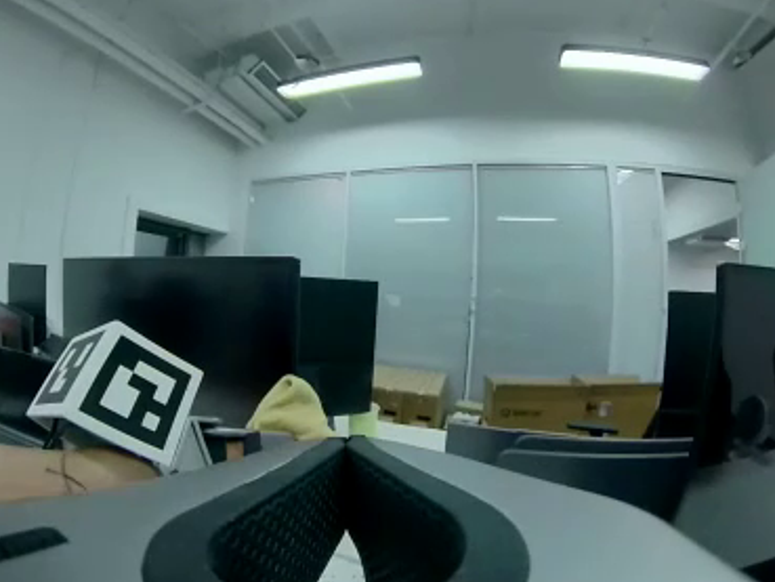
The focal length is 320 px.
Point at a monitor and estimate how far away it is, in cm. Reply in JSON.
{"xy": [334, 354], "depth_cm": 82.8}
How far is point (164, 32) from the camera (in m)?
2.23
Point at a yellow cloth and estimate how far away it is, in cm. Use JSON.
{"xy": [292, 410], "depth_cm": 29.2}
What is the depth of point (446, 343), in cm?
264.7
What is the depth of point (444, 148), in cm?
272.7
